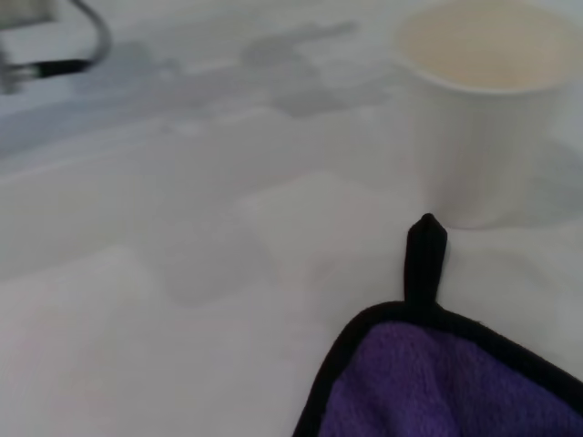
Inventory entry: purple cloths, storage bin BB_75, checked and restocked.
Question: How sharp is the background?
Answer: Blurry and out of focus

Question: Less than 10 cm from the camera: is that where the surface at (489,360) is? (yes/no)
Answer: No

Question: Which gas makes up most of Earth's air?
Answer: Nitrogen

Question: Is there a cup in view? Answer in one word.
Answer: Yes

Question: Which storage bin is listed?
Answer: BB_75

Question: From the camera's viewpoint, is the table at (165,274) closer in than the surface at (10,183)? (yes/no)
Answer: Yes

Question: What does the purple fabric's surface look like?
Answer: It looks soft and fuzzy, with a smoother black trim along its edge.

